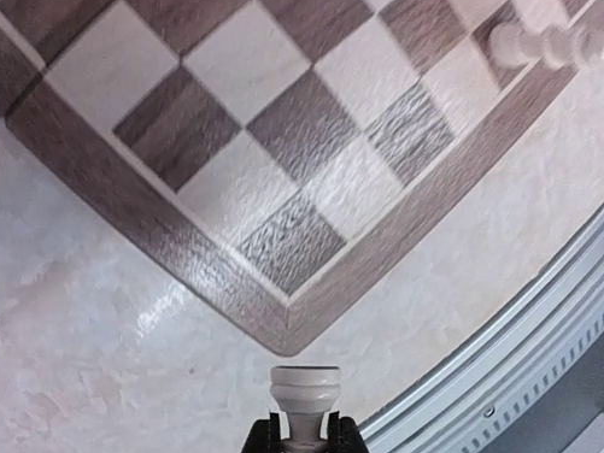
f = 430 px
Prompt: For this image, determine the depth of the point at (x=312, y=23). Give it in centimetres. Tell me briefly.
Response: 12.9 cm from the camera.

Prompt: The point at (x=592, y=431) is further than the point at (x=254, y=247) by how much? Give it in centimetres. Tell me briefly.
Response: Looks like 21.8 cm.

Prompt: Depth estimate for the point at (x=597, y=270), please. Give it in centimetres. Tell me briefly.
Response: About 27.0 cm from the camera.

